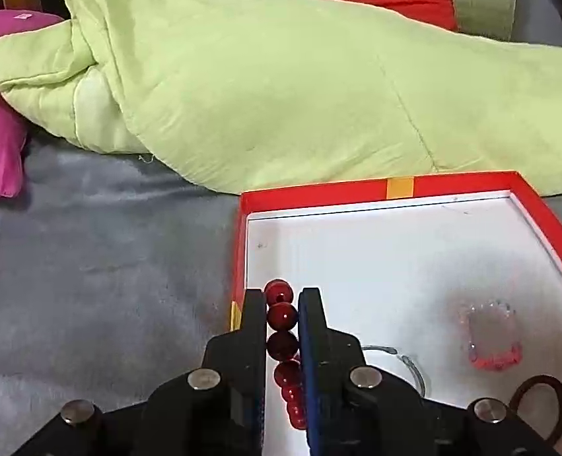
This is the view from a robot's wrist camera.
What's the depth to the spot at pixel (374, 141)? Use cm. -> Roughly 35.3 cm.
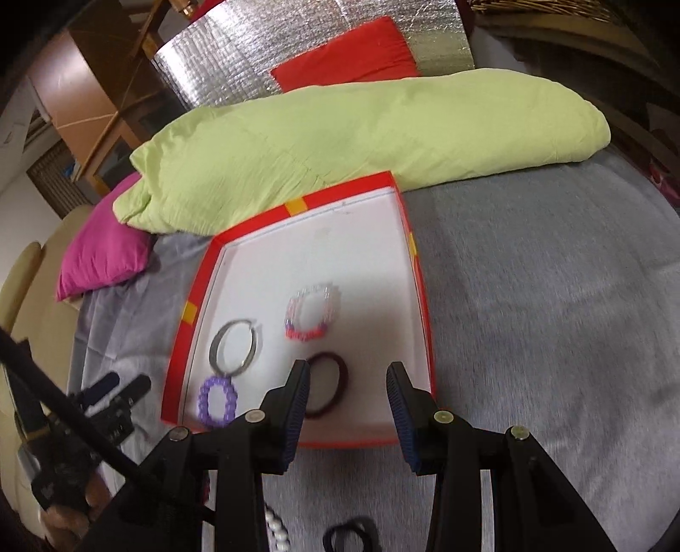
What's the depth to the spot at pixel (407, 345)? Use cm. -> Roughly 18.0 cm.
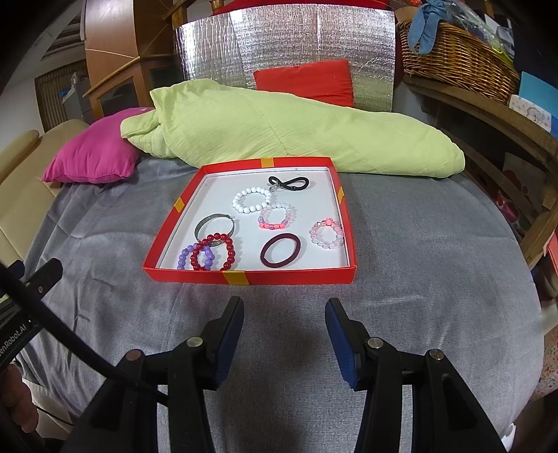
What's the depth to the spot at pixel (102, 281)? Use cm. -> Roughly 25.4 cm.
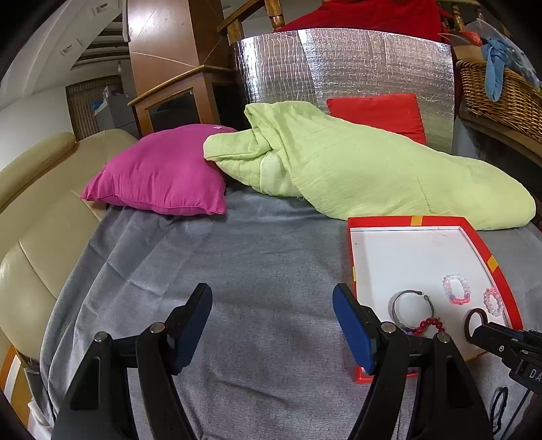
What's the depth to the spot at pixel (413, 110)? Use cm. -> Roughly 60.5 cm.
